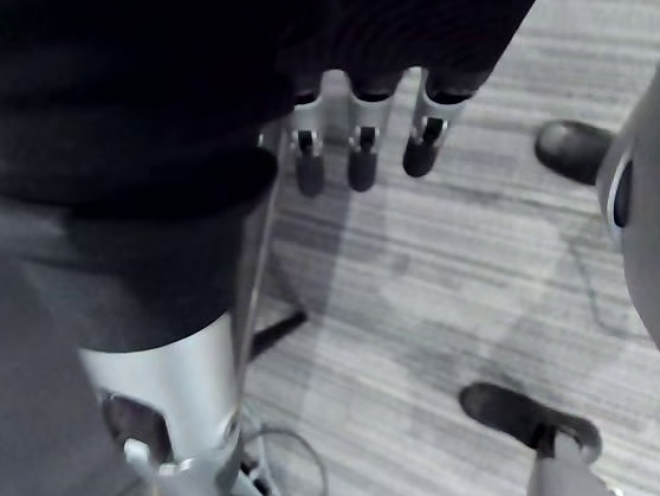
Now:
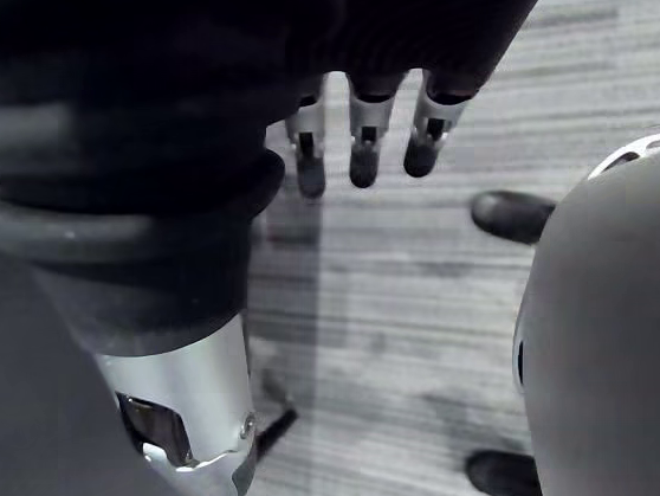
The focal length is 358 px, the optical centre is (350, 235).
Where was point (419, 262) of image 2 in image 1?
[465, 188]
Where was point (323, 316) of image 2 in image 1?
[350, 228]
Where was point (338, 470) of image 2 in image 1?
[338, 373]
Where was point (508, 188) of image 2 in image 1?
[585, 121]
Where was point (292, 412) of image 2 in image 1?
[302, 314]
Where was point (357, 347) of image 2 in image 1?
[379, 264]
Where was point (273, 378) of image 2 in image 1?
[289, 280]
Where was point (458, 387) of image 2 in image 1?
[473, 320]
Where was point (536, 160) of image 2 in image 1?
[627, 93]
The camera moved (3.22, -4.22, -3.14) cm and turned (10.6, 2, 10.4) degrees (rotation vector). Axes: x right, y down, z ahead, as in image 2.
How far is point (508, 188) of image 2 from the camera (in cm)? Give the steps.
In image 1: (585, 121)
Lens distortion: small
Without the rotation = (585, 121) rotated by (-10.6, -2, -10.4) degrees = (540, 156)
Disparity in x = 540 - 508 = 32 px
Pixels from centre = 540 - 350 = 190 px
Depth = (focal length * move right - pixels from centre * move ahead) / disparity = (358 * 3.22 - 190 * (-3.14)) / 32 = (1152.76 - (-596.6)) / 32 = 1749.36 / 32 = 54.7 cm
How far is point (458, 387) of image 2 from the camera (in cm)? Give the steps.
In image 1: (473, 320)
Lens distortion: small
Without the rotation = (473, 320) rotated by (-10.6, -2, -10.4) degrees = (486, 368)
Disparity in x = 486 - 458 = 28 px
Pixels from centre = 486 - 350 = 136 px
Depth = (focal length * move right - pixels from centre * move ahead) / disparity = (358 * 3.22 - 136 * (-3.14)) / 28 = (1152.76 - (-427.04)) / 28 = 1579.8 / 28 = 56.4 cm
